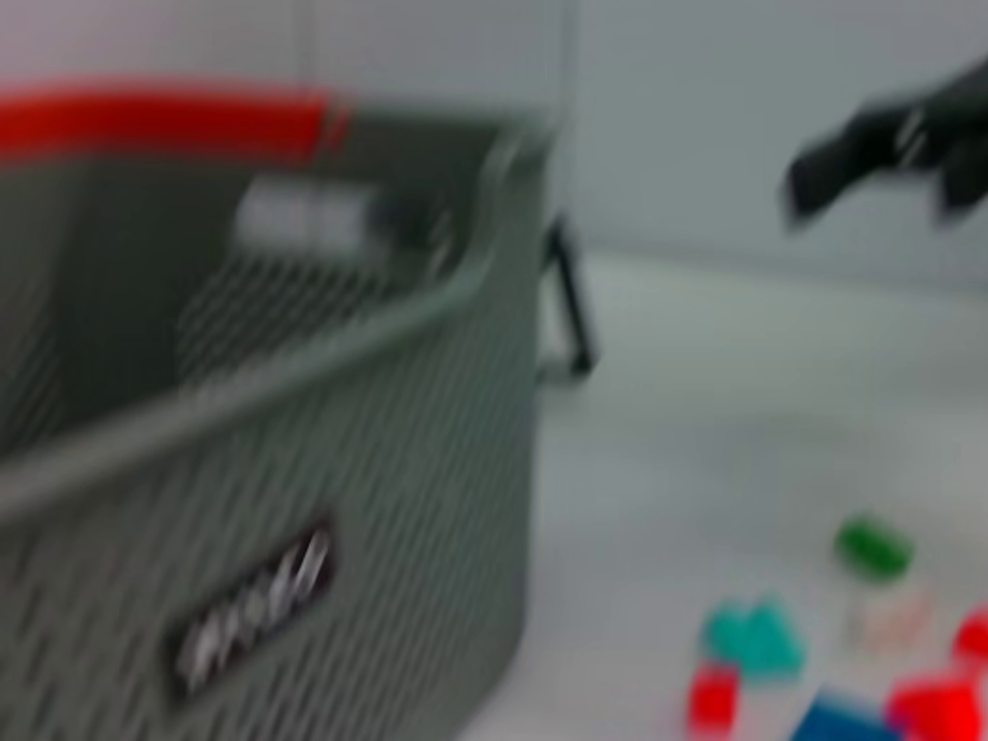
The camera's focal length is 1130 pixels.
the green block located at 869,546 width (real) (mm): 32
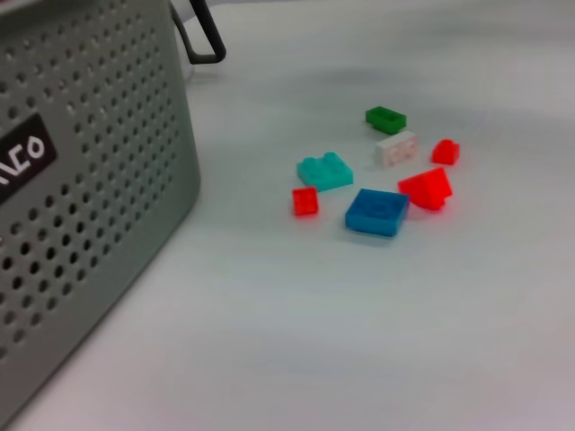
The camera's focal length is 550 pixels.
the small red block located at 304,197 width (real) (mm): 15
